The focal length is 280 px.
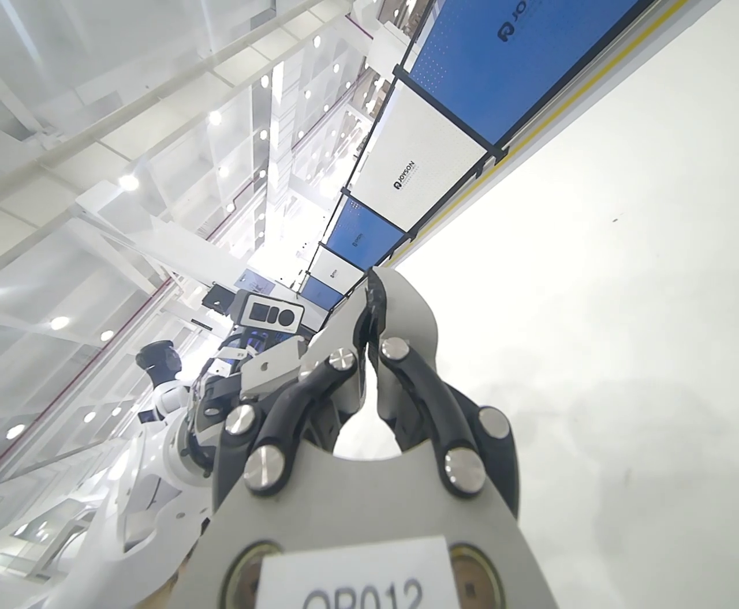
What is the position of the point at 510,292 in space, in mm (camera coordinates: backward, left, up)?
(-272, -142, -1)

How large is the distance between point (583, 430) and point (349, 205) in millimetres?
3333

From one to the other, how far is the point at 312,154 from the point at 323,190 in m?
0.923

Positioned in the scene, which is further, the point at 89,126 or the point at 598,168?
the point at 89,126

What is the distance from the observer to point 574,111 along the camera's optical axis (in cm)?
155.7

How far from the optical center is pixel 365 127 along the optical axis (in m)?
6.577

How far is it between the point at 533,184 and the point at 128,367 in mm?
8323

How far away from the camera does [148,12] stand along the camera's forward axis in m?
3.954

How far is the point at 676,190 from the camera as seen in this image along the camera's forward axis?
180 millimetres

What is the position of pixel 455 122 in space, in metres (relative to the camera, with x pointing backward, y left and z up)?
(-2.118, -0.659, 1.370)

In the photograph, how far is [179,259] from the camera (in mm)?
4995

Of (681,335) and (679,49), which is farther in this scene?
(679,49)

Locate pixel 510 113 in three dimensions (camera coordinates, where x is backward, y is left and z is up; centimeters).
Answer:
(-195.7, -102.2, 132.9)

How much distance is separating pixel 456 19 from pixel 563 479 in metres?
2.403

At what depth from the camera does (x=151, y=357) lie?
148.4 cm

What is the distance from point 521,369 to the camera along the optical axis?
0.215 meters

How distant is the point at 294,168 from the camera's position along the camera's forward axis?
20.989 ft

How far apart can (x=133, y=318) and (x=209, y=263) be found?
226.8 cm

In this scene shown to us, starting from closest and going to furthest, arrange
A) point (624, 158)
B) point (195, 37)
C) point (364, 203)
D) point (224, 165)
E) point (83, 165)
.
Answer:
1. point (624, 158)
2. point (364, 203)
3. point (83, 165)
4. point (195, 37)
5. point (224, 165)

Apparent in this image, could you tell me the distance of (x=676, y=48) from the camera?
0.796 ft

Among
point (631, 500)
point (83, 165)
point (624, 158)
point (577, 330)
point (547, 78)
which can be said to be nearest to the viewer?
point (631, 500)

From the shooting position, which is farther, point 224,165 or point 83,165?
point 224,165
